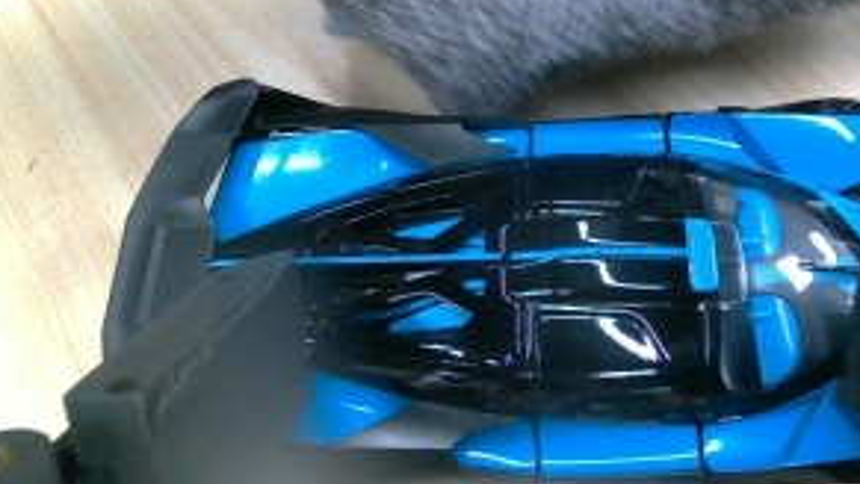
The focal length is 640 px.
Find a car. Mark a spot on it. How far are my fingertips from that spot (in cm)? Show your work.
Where the fingertips would meet: pixel (566, 284), depth ≈ 11.2 cm
Car: pixel (580, 275), depth ≈ 9.4 cm
Forward = object depth - fingertip depth = 9.4 - 11.2 = -1.8 cm
Right of the fingertips ≈ 0.1 cm
Down from the fingertips ≈ -0.2 cm
Distance = √(forward² + right² + down²) = √((-1.8)² + 0.1² + (-0.2)²) = 1.8 cm
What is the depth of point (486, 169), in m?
0.11
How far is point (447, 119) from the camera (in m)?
0.12
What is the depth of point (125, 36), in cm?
16.0
